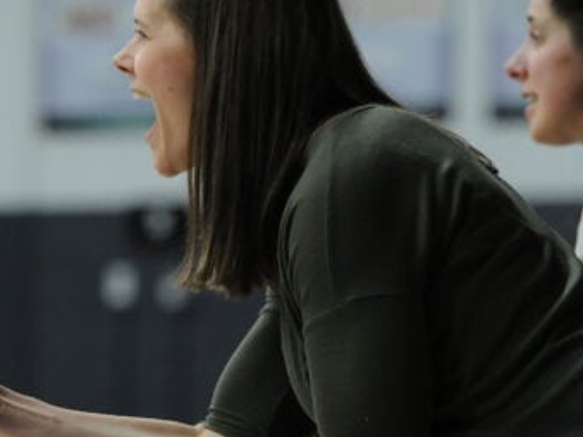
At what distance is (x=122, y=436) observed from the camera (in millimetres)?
3581

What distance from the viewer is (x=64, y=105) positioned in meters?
9.60

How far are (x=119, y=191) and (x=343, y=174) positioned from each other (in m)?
6.73

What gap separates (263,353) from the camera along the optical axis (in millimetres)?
3624

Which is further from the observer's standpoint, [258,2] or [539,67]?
[539,67]

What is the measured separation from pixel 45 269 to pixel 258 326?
5897mm

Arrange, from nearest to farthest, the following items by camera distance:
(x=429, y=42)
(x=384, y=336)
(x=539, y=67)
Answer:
(x=384, y=336), (x=539, y=67), (x=429, y=42)

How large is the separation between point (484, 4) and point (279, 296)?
588cm

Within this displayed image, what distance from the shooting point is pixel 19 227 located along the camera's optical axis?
9.63m

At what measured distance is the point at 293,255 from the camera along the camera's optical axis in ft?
9.02

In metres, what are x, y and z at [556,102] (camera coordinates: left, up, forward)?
(-0.37, 0.16, 4.44)

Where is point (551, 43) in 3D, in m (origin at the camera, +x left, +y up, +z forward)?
(-0.36, 0.24, 4.45)

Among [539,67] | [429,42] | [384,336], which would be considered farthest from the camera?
[429,42]

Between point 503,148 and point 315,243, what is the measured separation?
5.95m

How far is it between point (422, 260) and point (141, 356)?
6.64 metres

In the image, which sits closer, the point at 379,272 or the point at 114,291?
the point at 379,272

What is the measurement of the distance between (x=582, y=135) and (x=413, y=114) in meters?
1.59

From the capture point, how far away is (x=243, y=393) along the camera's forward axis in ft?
11.9

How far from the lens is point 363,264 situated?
8.76 feet

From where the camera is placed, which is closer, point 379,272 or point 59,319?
point 379,272

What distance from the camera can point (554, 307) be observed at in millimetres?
2775

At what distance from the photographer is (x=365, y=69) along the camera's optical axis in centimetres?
304

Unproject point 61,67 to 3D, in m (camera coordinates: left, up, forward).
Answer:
(0.69, 0.45, 9.64)
